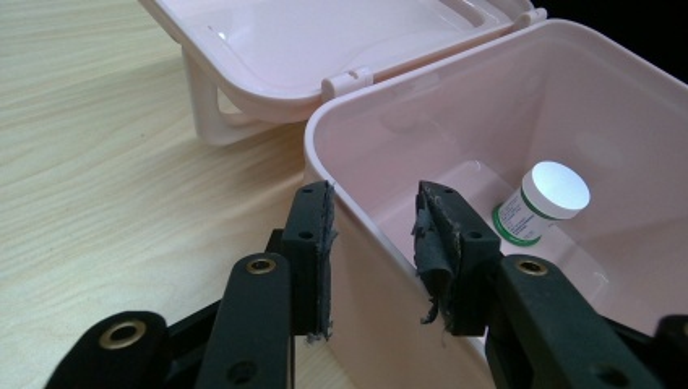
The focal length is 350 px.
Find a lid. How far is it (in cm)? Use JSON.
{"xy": [555, 188], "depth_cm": 22.7}
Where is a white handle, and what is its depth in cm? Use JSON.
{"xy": [223, 128], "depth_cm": 21.6}
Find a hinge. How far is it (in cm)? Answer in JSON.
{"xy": [349, 81], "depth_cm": 11.9}
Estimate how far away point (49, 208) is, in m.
0.21
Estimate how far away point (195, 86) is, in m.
0.18
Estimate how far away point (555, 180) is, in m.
0.23
